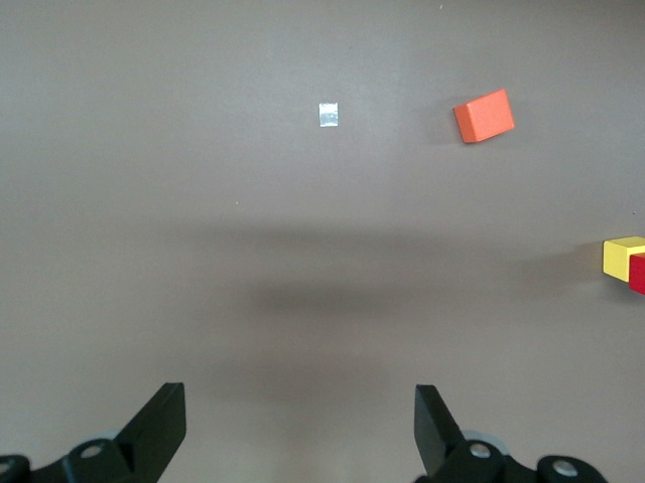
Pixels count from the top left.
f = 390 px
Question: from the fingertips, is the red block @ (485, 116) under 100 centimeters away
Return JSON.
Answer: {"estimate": true}

